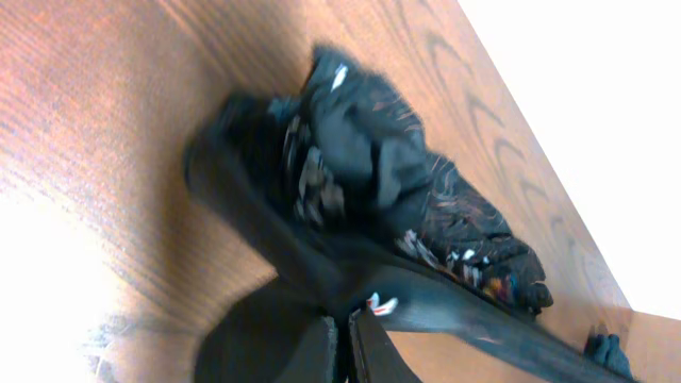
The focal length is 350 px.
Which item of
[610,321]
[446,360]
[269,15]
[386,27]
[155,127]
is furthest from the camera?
[610,321]

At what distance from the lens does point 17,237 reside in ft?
0.719

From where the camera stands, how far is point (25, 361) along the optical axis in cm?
22.1

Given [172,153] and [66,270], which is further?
[172,153]

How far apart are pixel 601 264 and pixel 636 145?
0.393 meters

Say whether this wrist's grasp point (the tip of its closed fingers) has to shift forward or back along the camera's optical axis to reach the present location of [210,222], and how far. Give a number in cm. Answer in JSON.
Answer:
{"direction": "forward", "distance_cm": 19.5}

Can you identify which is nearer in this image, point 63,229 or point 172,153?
point 63,229

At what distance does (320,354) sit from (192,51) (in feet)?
0.955

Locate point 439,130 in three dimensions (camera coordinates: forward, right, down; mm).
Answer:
(470, 132, -84)

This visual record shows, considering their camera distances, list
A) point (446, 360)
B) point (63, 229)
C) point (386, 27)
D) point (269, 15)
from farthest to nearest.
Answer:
point (446, 360)
point (386, 27)
point (269, 15)
point (63, 229)

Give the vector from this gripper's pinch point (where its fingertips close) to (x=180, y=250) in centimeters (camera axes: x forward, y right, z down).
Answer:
(18.1, -13.0, 1.3)

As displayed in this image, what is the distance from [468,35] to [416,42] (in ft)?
0.402

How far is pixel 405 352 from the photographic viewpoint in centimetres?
42.6

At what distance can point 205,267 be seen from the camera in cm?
28.8

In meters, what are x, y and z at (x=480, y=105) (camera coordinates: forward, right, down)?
(0.528, 0.210, -0.133)

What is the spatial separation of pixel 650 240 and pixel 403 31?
69.6 centimetres

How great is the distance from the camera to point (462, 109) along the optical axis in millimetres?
500

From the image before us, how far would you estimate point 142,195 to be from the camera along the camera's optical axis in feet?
0.856

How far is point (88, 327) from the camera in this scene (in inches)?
9.46

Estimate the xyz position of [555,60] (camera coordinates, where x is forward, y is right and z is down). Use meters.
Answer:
(0.506, 0.315, -0.196)

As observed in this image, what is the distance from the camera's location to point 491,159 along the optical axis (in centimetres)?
54.4

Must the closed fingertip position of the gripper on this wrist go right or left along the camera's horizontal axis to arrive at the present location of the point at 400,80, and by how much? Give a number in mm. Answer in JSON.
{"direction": "right", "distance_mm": 72}

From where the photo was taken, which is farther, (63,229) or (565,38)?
(565,38)

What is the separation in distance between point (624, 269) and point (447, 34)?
2.493 feet

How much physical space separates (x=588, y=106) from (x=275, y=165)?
518mm

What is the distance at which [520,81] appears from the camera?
564 mm

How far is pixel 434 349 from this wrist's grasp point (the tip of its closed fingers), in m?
0.420
